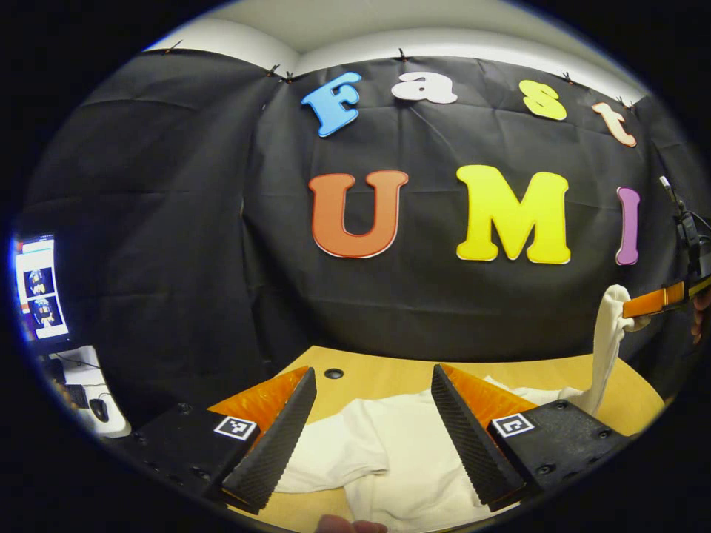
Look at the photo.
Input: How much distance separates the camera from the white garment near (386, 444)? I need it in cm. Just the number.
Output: 28.4
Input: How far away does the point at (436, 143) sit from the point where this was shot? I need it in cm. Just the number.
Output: 56.3
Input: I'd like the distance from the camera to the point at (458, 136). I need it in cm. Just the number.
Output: 53.8
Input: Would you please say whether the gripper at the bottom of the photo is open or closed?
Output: It is open.
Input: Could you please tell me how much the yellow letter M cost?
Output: Sorry, the photo can't show its price.
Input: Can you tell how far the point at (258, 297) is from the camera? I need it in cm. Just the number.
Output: 78.0
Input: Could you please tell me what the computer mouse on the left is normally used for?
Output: Controlling a computer's pointer.
